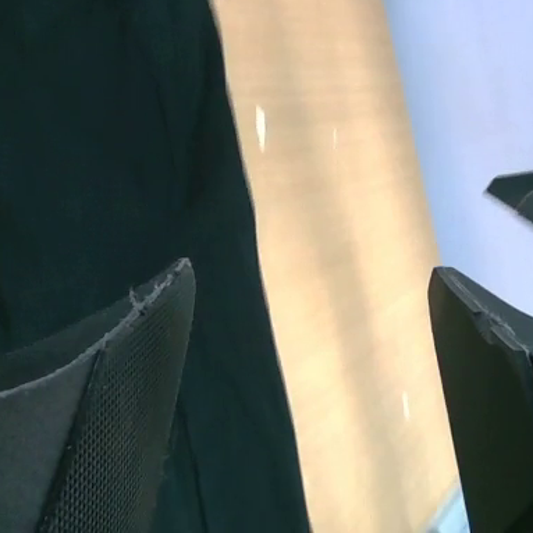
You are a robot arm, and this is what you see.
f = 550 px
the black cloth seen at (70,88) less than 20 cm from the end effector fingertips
no
